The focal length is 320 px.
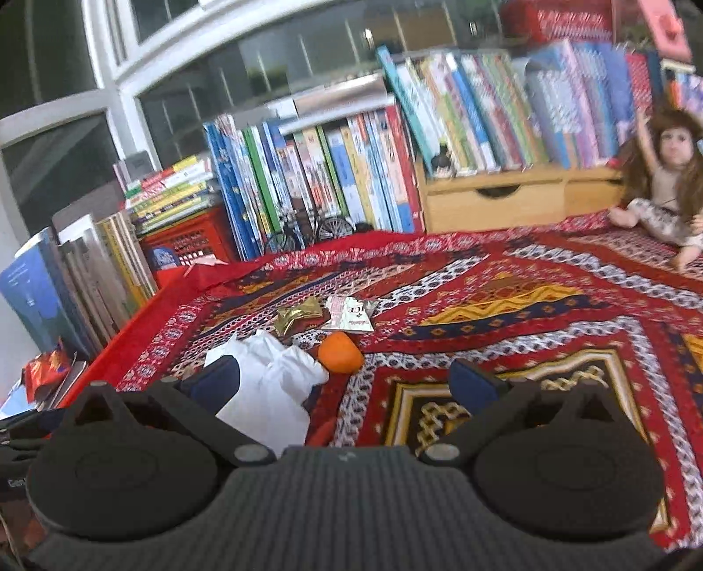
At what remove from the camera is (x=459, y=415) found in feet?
0.808

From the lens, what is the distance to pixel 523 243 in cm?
44.0

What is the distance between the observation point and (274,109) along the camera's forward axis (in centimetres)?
66.3

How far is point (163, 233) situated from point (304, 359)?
1.541 feet

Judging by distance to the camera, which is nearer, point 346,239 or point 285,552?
point 285,552

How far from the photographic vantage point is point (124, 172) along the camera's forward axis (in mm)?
701

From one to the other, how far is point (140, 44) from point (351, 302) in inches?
37.15

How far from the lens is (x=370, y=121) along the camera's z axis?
1.643 ft

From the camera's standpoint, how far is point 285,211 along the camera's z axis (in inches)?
23.32

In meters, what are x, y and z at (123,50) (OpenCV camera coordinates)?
(-0.662, -0.676, 0.608)

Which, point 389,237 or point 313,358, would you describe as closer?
point 313,358

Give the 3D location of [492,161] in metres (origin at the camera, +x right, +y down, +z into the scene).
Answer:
(0.256, -0.210, 0.514)

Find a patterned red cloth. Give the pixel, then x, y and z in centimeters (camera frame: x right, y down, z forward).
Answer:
(505,299), at (18.3, 2.3, 35.2)

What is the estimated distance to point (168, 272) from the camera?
635 mm

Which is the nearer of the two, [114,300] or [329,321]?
[329,321]

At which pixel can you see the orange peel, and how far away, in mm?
[340, 352], 326 mm

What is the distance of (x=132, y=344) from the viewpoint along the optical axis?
1.396ft

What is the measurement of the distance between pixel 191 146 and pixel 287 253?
0.576 meters

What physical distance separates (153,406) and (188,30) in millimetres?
903
